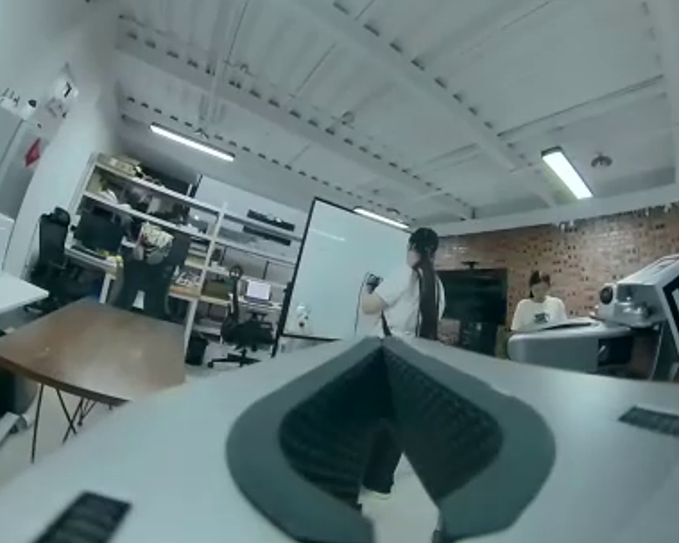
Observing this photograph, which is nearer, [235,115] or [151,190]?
[235,115]

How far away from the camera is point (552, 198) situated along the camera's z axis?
3215mm

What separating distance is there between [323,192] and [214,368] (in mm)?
3569

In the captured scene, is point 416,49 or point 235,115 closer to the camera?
point 416,49

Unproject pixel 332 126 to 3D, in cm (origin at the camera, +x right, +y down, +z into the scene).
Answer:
(-13.4, -179.2, 306.8)

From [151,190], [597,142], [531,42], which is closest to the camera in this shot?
[531,42]

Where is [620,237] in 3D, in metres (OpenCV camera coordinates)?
(3.693, -0.185, 2.489)

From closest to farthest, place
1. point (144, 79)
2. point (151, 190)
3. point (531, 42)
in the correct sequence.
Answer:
point (531, 42) → point (144, 79) → point (151, 190)

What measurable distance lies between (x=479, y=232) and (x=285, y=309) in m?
3.980

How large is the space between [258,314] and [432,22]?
3993 millimetres

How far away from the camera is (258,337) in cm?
332.7

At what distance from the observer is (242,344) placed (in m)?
3.257

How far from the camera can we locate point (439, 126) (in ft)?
8.441

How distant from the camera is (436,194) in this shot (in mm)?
4256

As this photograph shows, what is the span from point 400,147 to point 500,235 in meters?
2.416

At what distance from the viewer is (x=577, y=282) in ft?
9.802

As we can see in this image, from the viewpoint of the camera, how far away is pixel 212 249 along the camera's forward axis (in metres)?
4.006

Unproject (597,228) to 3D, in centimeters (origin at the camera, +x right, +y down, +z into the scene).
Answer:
(356.9, -36.9, 277.3)

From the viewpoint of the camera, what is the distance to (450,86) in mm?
1920

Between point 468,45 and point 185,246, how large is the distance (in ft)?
13.009

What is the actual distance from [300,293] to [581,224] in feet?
12.927

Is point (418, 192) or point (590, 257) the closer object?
point (590, 257)

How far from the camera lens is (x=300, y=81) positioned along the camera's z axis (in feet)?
7.667
